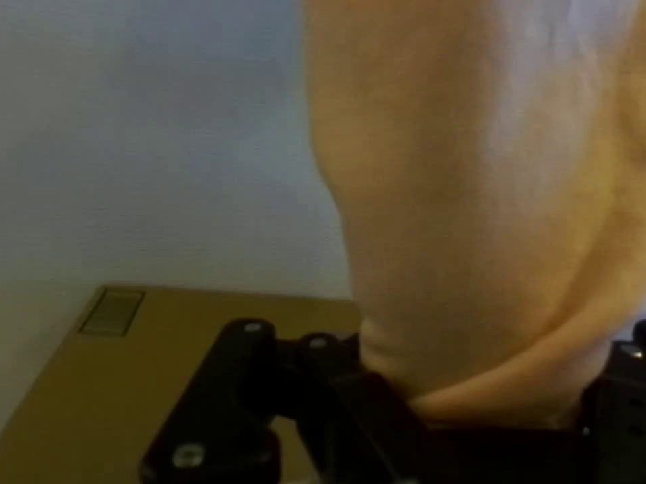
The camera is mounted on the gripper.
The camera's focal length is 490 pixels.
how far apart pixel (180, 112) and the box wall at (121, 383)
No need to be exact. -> 23 centimetres
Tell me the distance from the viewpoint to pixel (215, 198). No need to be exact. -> 46 centimetres
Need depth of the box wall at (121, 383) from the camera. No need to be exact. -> 37 centimetres
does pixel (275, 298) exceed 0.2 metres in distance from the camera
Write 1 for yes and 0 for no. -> 1
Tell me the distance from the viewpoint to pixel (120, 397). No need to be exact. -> 36 centimetres
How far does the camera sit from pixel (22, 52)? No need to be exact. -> 40 centimetres
